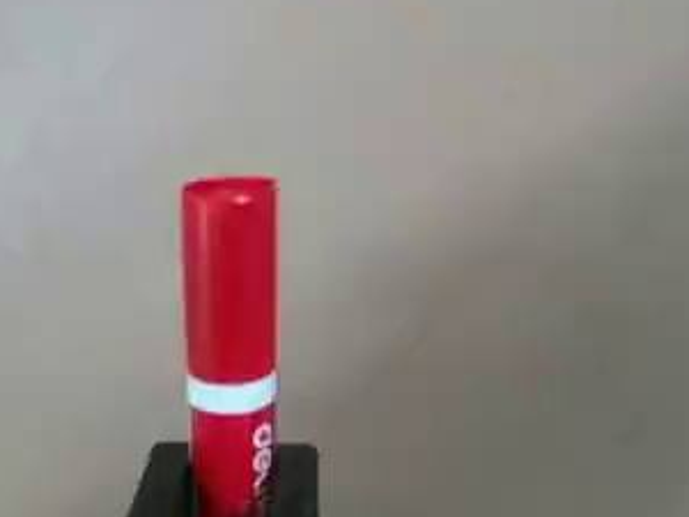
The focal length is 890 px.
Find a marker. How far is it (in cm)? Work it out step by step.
Position in the image: (226, 212)
Edge pixels: (191, 459), (272, 459)
Apparent span = 272 − 191 = 81 px
Physical span ≈ 1.3 cm
Distance = focal length × physical span / apparent span = 890 × 1.3 / 81 = 14.3 cm
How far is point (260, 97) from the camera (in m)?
0.418
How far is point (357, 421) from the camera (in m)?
0.429
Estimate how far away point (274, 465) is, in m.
0.141
